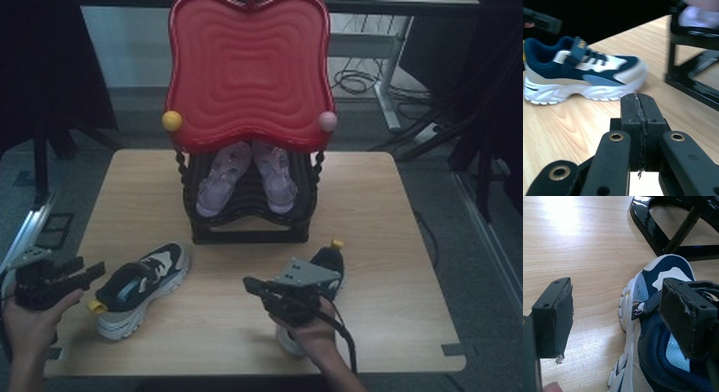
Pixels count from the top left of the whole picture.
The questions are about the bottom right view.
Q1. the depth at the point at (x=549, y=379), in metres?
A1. Depth: 0.152 m.

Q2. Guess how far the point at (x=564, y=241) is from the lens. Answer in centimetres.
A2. It's roughly 25.9 cm from the lens.

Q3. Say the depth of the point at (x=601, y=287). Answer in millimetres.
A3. Roughly 232 mm.

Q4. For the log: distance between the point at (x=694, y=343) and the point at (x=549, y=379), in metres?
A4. Straight line: 0.132 m.

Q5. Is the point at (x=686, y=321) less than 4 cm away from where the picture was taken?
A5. no

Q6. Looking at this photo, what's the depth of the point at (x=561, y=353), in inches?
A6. I'd estimate 3.2 in.

